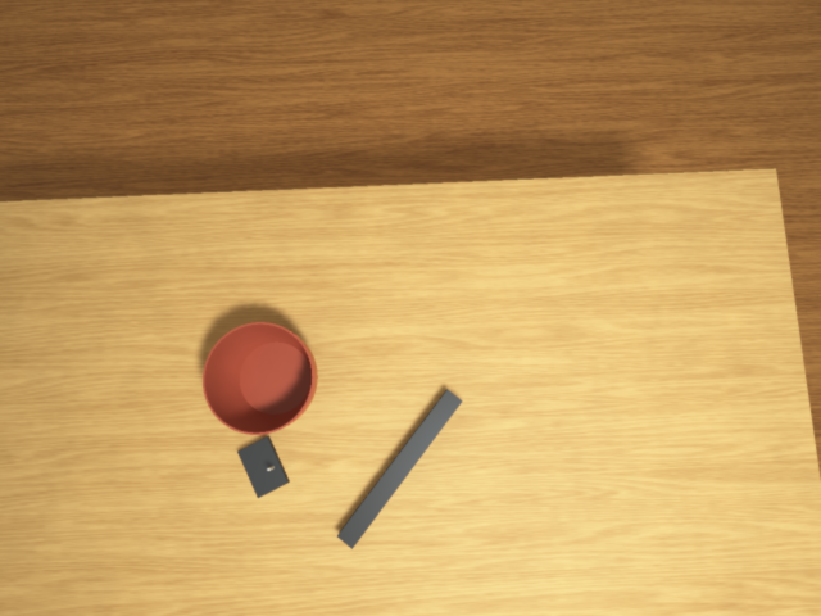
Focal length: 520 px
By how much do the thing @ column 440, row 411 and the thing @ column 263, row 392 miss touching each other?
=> 14.8 cm
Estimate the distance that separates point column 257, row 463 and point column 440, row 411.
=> 28.6 cm
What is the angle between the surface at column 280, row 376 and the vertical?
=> 90 degrees
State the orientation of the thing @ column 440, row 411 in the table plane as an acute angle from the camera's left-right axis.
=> 52 degrees
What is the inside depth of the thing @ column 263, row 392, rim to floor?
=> 8.7 cm
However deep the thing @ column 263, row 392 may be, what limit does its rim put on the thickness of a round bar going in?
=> 14.9 cm
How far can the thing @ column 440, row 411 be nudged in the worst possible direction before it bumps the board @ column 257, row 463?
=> 10.4 cm
